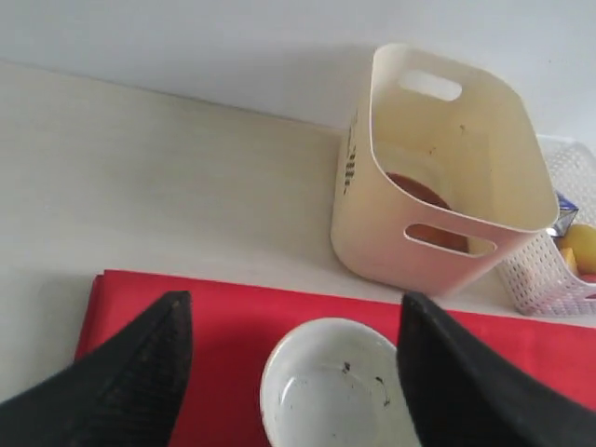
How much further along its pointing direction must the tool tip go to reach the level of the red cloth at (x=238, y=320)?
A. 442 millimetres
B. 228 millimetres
B. 228 millimetres
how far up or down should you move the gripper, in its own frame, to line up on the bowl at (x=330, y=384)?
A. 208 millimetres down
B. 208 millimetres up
A. 208 millimetres down
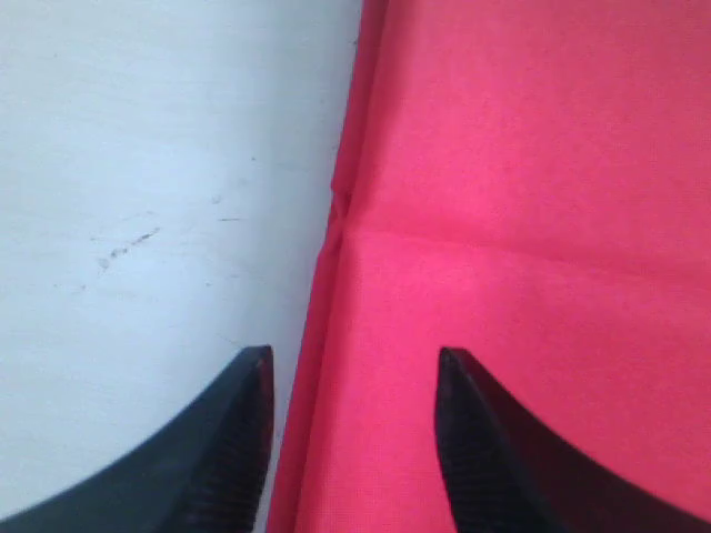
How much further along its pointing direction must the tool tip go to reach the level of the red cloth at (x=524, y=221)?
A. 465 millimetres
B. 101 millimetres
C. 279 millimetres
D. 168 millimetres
B. 101 millimetres
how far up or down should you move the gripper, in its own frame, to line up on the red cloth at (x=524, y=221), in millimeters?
5 millimetres up.
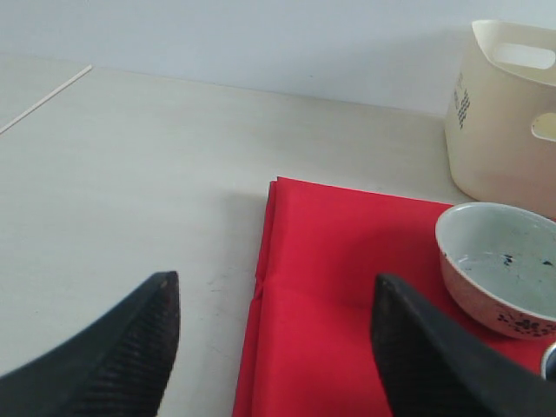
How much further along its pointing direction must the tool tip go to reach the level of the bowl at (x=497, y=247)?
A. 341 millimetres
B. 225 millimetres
B. 225 millimetres
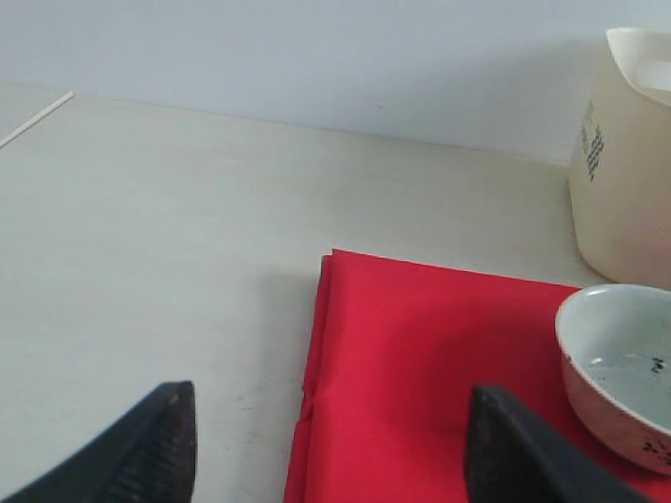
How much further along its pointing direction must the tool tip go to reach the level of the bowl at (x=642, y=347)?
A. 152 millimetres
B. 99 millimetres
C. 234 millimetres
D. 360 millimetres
C. 234 millimetres
